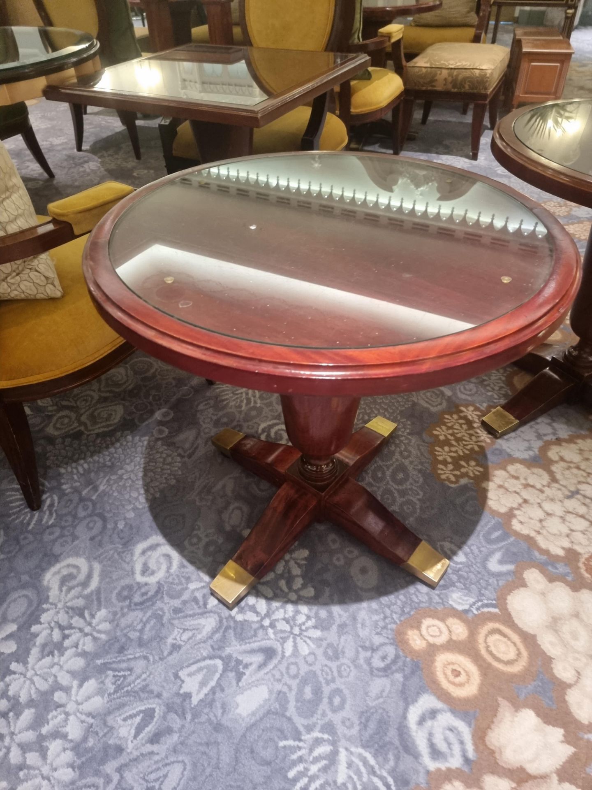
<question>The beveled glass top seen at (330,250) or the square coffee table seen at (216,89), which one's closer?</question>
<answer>the beveled glass top</answer>
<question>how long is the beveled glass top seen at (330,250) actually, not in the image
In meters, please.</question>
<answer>approx. 0.62 m</answer>
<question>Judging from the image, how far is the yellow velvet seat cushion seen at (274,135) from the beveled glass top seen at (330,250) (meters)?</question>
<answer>approx. 0.91 m</answer>
